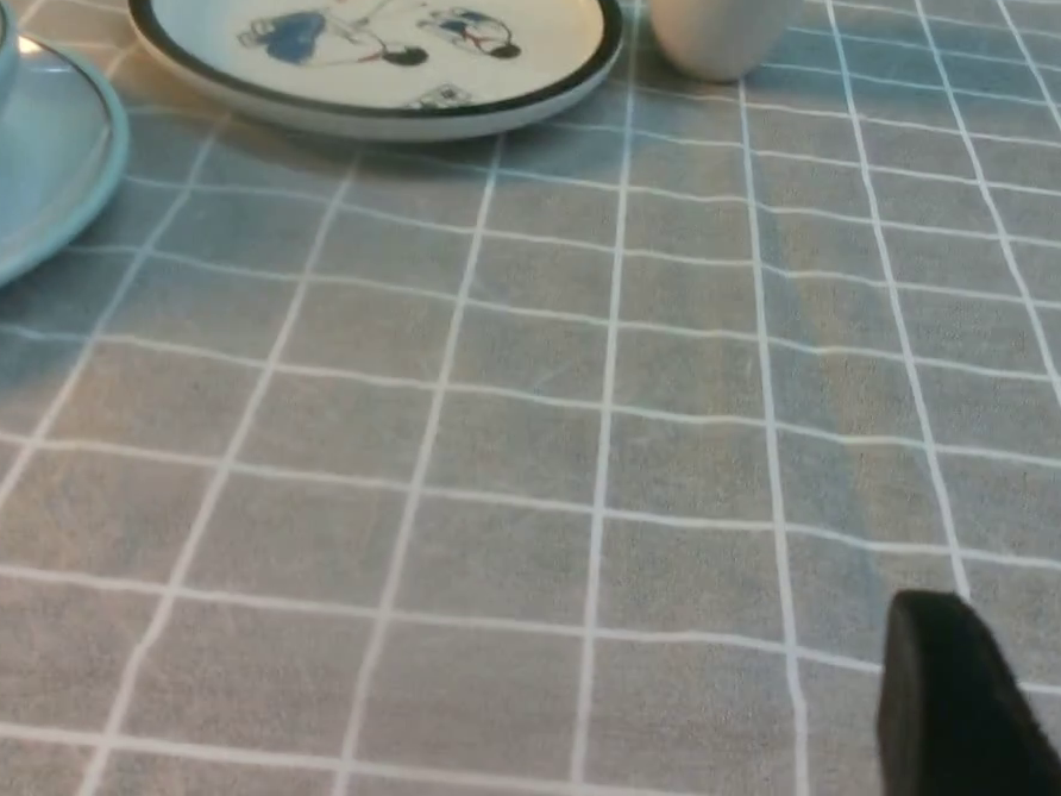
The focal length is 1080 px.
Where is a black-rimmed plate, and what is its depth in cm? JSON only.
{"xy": [368, 38], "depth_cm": 44.1}
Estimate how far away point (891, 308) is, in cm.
37.1
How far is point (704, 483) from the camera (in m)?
0.299
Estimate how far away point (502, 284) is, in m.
0.348
